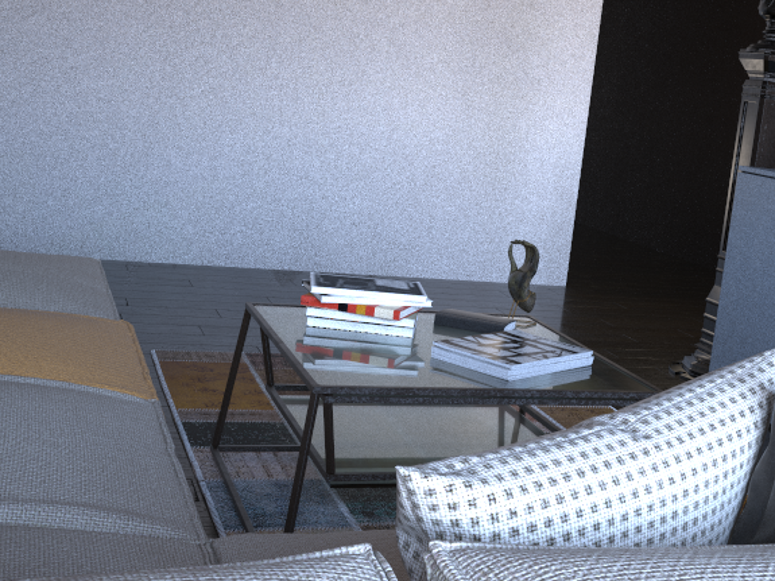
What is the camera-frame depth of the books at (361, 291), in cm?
284.0
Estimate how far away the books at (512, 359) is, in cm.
265.5
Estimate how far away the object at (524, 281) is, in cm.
308.1
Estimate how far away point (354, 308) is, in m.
2.81
